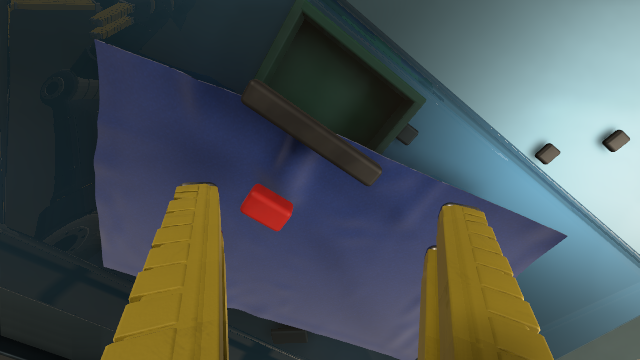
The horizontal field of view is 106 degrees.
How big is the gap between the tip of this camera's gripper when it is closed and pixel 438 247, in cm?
6.0

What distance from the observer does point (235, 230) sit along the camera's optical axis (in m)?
0.260

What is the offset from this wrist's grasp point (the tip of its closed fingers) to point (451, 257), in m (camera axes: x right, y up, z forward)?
(0.046, -0.004, -0.051)

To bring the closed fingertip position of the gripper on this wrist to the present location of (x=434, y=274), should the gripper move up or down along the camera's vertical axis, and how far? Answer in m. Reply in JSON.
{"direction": "down", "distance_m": 0.023}

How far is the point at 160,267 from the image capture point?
76 mm

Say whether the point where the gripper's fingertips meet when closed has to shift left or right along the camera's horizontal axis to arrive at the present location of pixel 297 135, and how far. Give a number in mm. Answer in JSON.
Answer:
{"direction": "left", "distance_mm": 20}

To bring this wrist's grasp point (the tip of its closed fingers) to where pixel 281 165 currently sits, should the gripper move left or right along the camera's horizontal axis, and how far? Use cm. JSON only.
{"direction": "left", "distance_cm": 3.8}

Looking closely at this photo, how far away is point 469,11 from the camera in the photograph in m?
0.202

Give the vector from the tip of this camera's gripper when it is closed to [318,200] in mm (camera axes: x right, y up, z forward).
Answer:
(-6, 6, 89)

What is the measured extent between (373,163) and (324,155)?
0.036 m

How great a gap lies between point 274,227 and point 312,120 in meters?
0.083

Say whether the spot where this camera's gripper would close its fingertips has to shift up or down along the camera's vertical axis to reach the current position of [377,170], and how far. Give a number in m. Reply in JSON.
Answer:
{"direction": "up", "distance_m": 0.033}

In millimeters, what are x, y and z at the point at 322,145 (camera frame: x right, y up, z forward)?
(2, 24, 166)

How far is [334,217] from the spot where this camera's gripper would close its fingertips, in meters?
0.098

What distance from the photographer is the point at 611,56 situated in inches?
8.42

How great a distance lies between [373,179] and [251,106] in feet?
0.320

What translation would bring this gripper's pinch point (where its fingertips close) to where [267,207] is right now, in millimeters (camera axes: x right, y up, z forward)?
(-42, 6, 31)

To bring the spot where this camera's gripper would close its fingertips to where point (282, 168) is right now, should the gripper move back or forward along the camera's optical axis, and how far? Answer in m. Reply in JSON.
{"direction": "forward", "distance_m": 0.064}

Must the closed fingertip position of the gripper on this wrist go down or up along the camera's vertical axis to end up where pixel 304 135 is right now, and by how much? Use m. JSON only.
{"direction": "up", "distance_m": 0.056}

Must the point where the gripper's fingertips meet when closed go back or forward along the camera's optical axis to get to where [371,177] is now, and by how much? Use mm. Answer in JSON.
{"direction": "forward", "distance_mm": 31}
